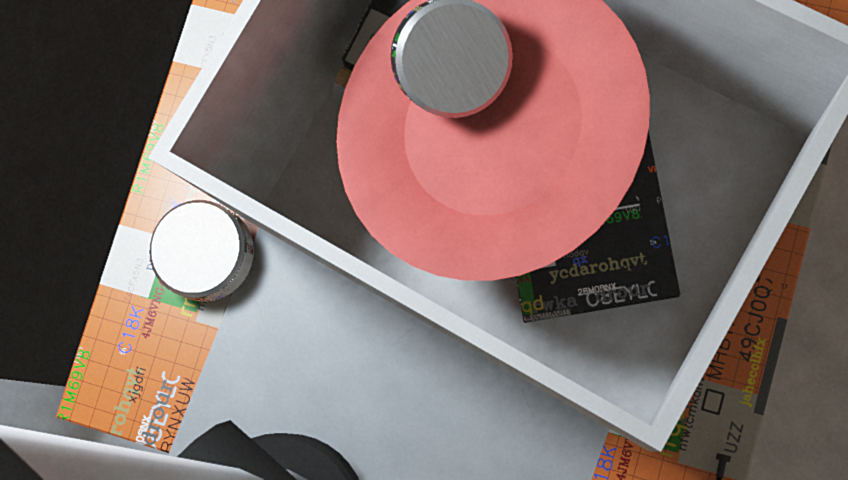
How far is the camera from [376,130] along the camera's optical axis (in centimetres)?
90.6

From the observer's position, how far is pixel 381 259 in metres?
1.02

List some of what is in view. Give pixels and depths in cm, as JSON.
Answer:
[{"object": "plate", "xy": [503, 154], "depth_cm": 87.2}]

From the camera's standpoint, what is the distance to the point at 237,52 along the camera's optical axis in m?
0.85

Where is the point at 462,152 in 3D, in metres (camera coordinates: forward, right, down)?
(0.884, 0.029, -0.065)

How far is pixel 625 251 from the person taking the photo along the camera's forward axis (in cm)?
97.2

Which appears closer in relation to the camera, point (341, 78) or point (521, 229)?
point (521, 229)

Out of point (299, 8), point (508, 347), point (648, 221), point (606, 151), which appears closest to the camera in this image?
point (508, 347)

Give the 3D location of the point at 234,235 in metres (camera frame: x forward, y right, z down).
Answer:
(1.007, -0.161, -0.004)

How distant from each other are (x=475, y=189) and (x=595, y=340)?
189 mm

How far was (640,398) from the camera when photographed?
0.96 meters

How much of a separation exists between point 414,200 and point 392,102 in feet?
0.27

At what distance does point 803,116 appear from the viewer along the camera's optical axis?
94.0 cm

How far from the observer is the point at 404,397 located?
99.6 centimetres

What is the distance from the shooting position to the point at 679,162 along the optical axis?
992 millimetres

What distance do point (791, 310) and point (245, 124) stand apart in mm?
939

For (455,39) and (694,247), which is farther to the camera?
(694,247)

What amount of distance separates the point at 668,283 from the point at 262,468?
0.36 m
